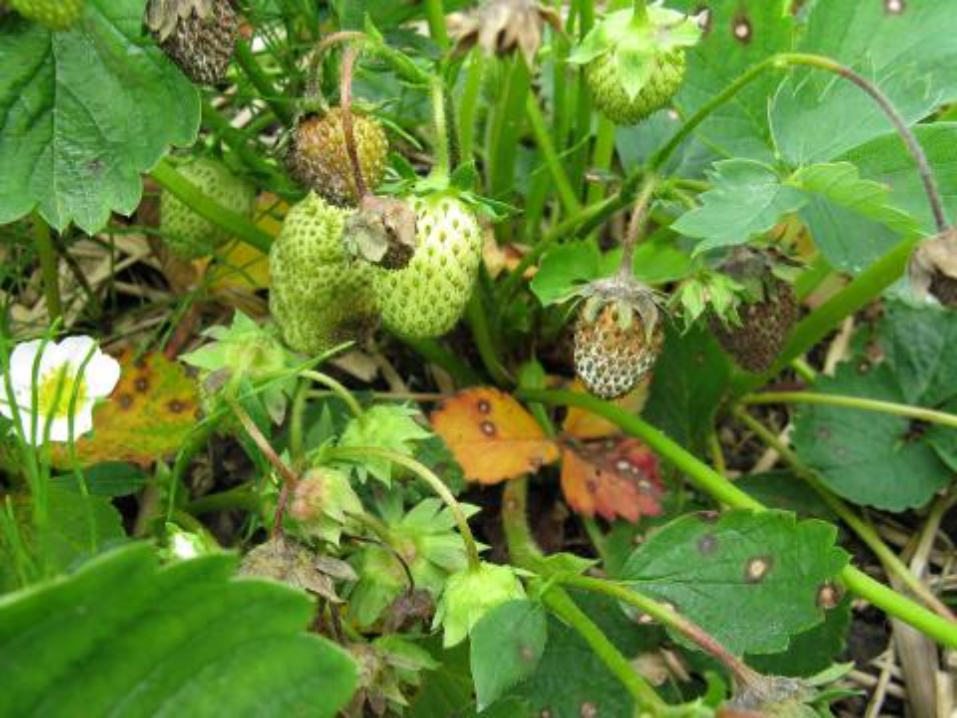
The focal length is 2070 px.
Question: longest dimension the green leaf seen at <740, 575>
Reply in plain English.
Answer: It's 3.7 centimetres long.

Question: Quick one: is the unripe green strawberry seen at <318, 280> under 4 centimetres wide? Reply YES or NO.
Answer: YES

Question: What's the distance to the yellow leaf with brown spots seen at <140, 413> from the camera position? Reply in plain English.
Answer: Roughly 43.4 centimetres.

